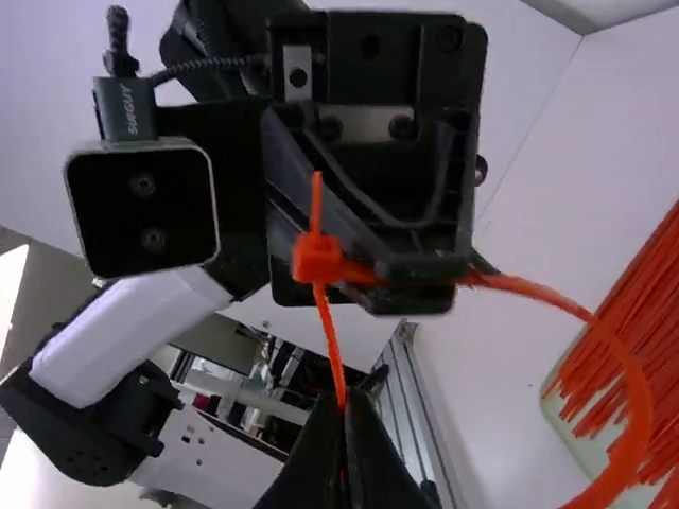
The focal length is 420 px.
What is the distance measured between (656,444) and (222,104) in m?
0.41

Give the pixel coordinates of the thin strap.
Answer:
(331,349)

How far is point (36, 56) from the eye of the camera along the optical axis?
2.359ft

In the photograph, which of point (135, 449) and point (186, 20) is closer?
point (186, 20)

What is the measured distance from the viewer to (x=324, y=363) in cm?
193.3

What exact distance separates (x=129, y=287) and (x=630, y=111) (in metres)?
0.61

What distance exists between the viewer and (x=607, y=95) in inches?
23.16

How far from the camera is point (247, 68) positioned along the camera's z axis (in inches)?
6.93

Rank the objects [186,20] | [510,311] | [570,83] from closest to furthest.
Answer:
1. [186,20]
2. [510,311]
3. [570,83]

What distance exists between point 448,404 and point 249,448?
36.4 centimetres

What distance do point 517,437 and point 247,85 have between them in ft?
1.59

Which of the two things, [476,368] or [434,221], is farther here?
[476,368]

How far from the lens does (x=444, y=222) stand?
0.08 m

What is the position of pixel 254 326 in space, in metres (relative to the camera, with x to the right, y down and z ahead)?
(-0.185, 0.142, 0.889)

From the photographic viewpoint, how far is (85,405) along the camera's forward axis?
0.32 m

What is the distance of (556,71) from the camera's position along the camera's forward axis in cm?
73.4

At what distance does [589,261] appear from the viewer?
49.2cm

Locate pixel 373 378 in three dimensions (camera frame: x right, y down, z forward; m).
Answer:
(0.068, 0.243, 0.851)
